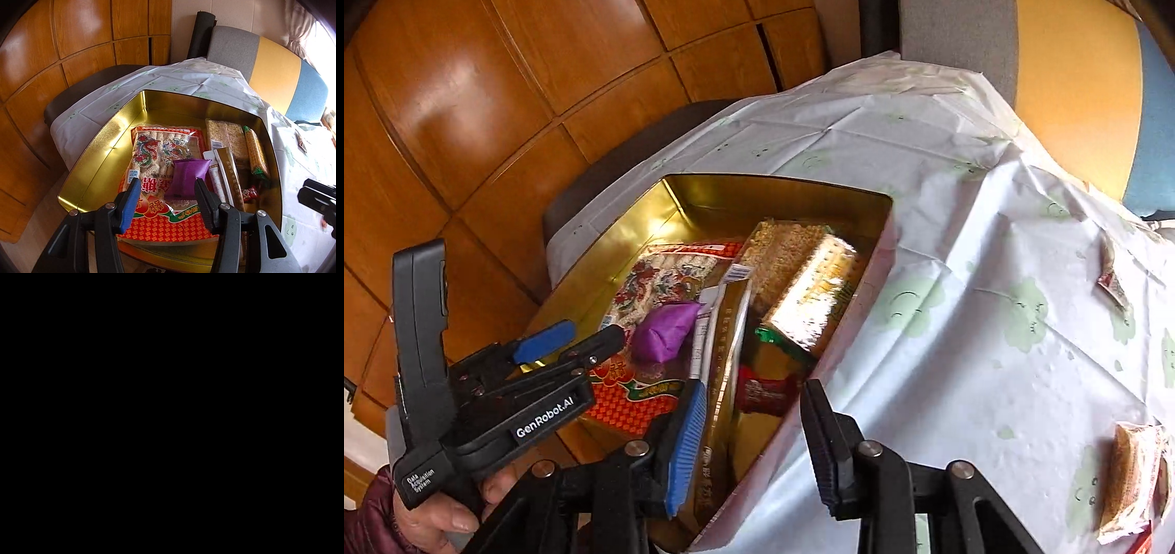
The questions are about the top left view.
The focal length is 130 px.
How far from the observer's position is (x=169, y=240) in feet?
0.414

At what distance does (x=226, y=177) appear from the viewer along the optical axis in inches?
6.29

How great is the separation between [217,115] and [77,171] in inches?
10.97

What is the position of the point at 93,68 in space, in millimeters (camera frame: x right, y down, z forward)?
(-458, -488, 596)

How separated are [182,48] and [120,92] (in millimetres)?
1173

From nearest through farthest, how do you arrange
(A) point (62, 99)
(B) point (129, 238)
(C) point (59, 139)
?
(B) point (129, 238) → (C) point (59, 139) → (A) point (62, 99)

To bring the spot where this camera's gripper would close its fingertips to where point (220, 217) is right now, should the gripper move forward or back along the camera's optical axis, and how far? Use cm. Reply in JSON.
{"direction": "back", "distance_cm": 6.2}

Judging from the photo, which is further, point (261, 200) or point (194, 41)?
point (194, 41)

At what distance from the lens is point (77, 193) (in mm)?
148

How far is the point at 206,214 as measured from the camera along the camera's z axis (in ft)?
0.253

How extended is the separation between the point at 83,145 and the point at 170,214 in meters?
0.221

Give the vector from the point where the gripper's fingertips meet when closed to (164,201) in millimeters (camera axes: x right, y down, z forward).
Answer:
(-2, 36, 28)

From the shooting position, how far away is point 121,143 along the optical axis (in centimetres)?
23.4

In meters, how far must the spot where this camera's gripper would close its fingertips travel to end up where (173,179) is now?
0.033

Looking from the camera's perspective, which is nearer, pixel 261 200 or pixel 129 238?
pixel 129 238

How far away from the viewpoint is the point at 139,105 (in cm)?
27.7

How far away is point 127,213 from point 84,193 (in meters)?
0.142

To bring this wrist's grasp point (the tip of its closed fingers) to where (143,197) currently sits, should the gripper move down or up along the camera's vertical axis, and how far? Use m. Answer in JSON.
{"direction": "down", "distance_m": 0.031}

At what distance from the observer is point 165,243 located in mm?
124

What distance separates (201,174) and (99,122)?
0.259 metres

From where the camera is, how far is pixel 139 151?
195mm

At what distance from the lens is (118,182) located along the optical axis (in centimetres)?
18.5

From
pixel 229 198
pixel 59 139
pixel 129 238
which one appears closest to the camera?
pixel 129 238

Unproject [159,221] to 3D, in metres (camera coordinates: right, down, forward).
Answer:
(-0.010, 0.094, 0.144)

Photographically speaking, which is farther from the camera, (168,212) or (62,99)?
(62,99)

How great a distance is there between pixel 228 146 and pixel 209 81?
359mm

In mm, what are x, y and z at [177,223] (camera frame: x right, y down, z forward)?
(13, 98, 142)
